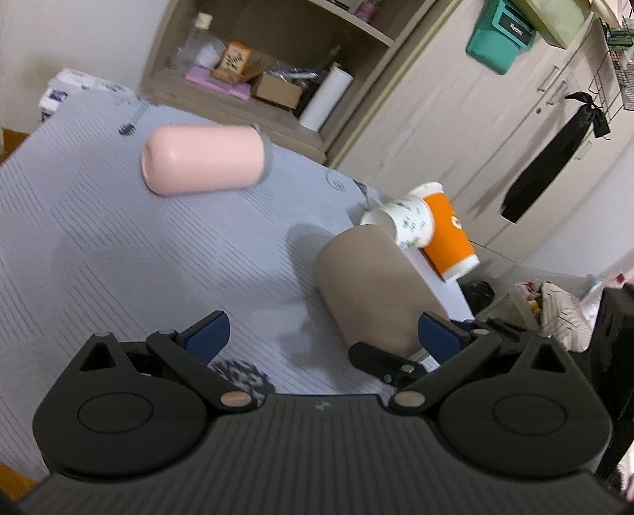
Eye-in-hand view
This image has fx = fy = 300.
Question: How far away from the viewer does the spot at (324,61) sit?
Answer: Approximately 773 mm.

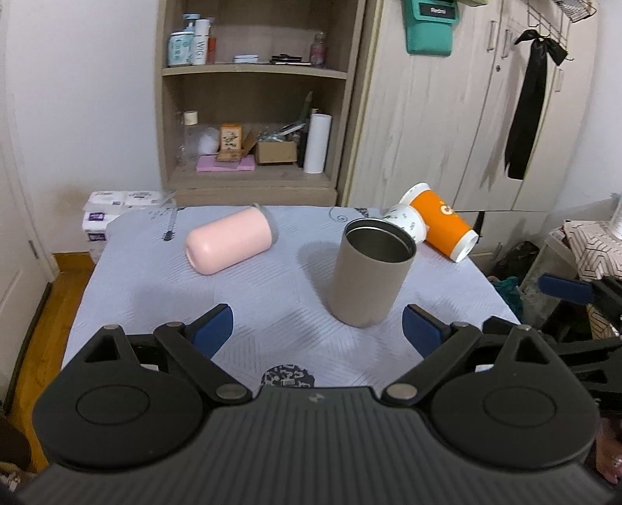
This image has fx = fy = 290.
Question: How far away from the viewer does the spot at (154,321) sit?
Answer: Approximately 284 mm.

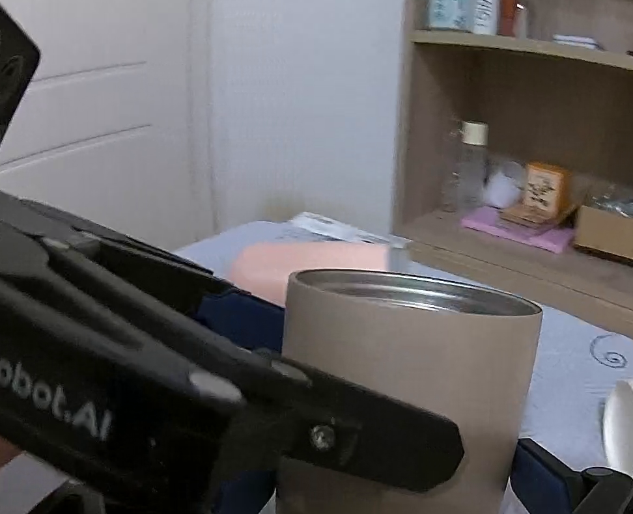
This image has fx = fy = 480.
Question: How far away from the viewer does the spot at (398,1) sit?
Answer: Approximately 1022 mm.

